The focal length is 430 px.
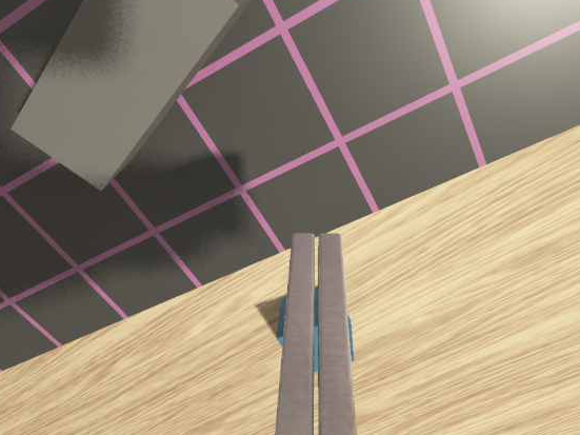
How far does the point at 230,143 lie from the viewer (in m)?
0.18

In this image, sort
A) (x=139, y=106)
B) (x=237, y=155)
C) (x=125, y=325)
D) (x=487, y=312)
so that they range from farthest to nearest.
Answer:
(x=125, y=325) → (x=487, y=312) → (x=237, y=155) → (x=139, y=106)

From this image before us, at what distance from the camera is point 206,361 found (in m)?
0.25

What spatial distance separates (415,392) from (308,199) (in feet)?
0.47

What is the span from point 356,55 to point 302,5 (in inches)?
1.00

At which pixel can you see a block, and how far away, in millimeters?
[126,64], 137 millimeters

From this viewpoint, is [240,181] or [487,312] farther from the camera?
[487,312]

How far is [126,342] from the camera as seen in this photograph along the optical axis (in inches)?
9.56

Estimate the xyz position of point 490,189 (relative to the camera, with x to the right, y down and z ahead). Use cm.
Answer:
(8.6, -1.2, 18.1)

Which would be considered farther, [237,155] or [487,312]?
[487,312]

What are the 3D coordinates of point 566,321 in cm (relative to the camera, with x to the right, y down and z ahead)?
(14.3, 5.4, 21.5)

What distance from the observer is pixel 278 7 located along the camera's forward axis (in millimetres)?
152

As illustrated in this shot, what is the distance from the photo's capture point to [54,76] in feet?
0.46

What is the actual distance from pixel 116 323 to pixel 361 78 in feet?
0.59

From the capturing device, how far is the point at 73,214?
20.1 cm

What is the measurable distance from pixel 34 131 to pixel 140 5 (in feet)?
0.19

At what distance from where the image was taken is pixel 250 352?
0.790 ft

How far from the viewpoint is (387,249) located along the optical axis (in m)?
0.20
